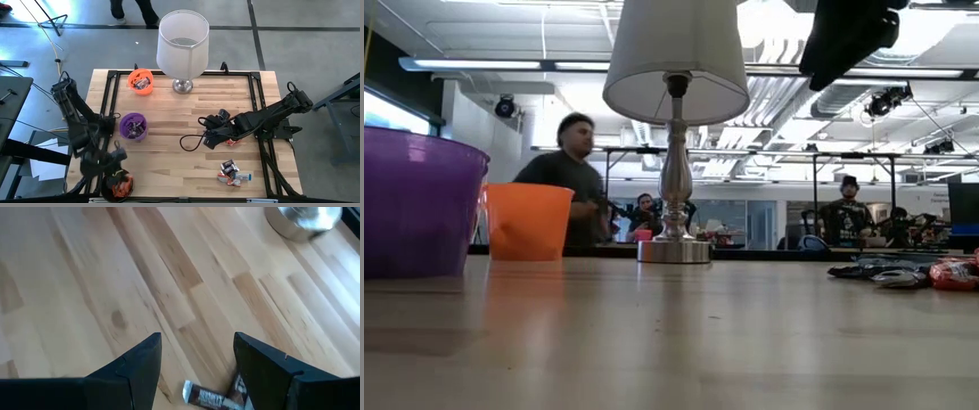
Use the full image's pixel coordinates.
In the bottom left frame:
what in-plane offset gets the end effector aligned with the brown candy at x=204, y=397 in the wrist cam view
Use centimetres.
Adjust 1.9 cm to the right and 15.2 cm down.
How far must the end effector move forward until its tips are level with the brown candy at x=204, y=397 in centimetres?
The brown candy at x=204, y=397 is 10.0 cm ahead.
